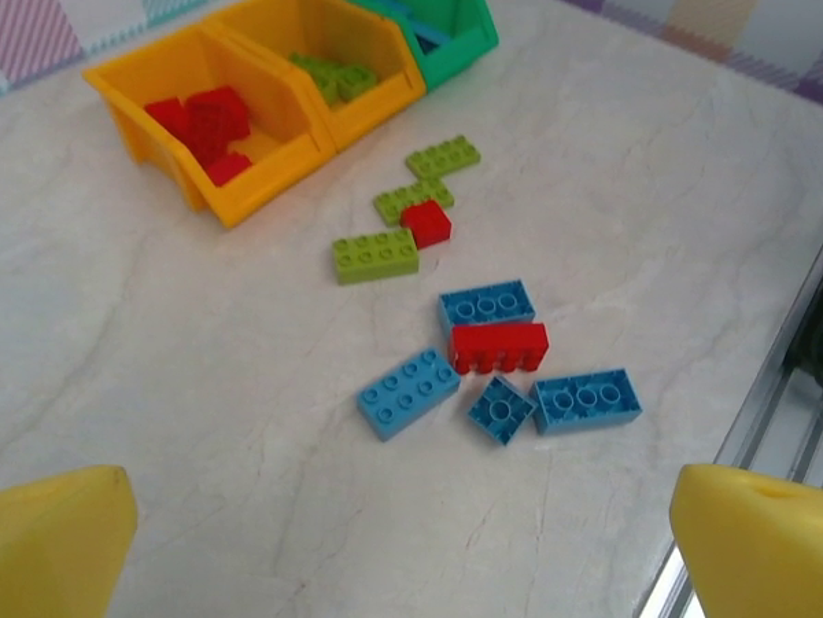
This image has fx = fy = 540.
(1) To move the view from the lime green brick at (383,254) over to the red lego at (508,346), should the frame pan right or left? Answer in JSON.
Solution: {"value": "right"}
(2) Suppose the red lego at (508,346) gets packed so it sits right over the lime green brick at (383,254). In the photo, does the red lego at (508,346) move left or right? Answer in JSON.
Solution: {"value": "left"}
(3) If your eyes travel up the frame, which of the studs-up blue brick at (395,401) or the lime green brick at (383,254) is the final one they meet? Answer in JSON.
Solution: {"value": "the lime green brick"}
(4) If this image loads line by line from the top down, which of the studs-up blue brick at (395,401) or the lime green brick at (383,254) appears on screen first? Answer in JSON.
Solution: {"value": "the lime green brick"}
